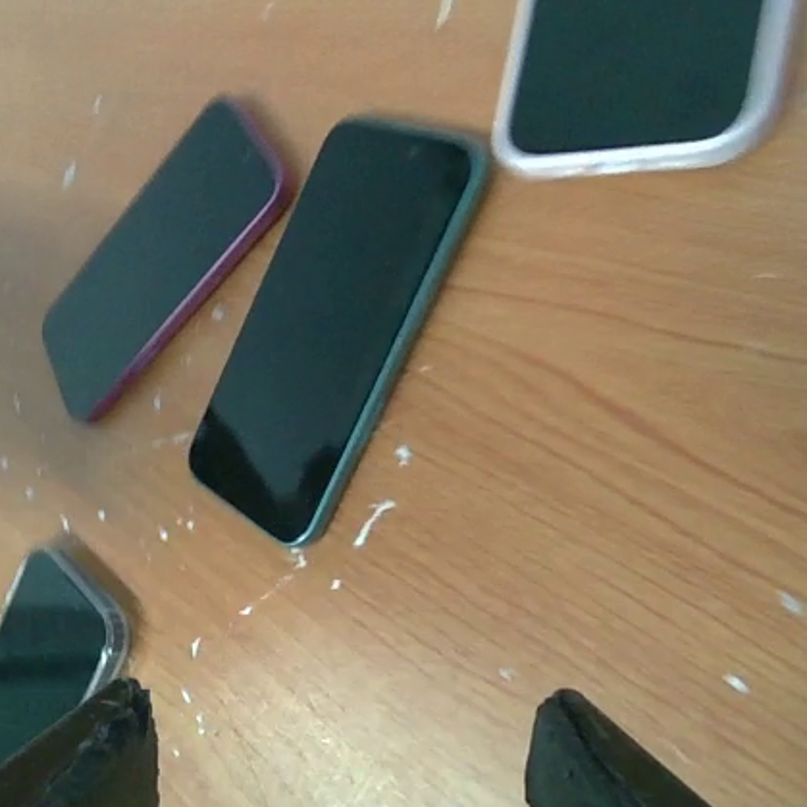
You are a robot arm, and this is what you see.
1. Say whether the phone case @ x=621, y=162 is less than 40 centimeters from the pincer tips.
yes
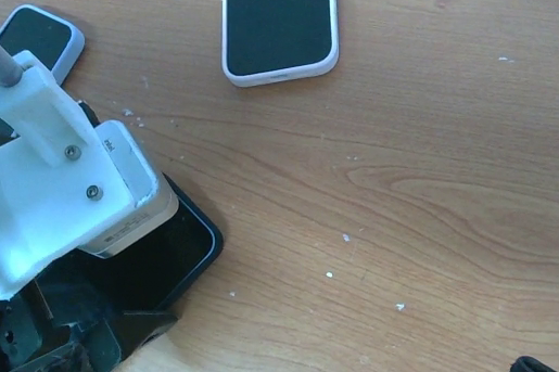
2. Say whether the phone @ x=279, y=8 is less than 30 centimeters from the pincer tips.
yes
